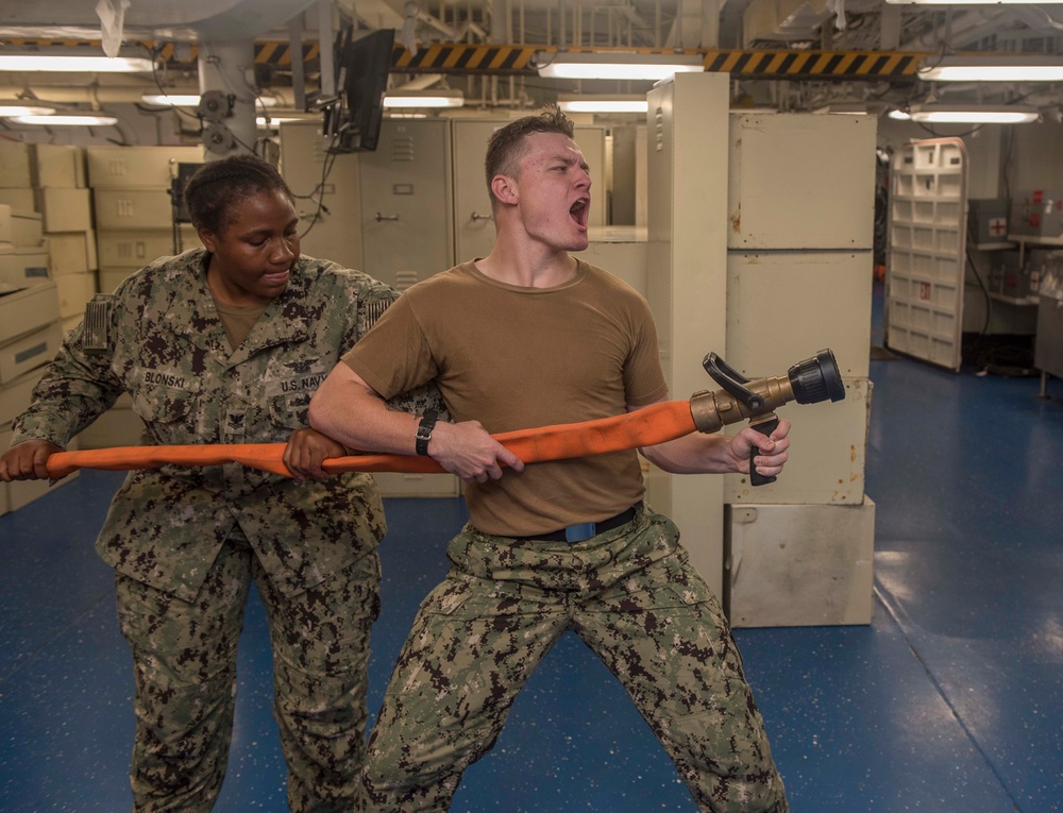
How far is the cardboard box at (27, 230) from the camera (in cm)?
660.7
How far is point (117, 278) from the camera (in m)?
7.973
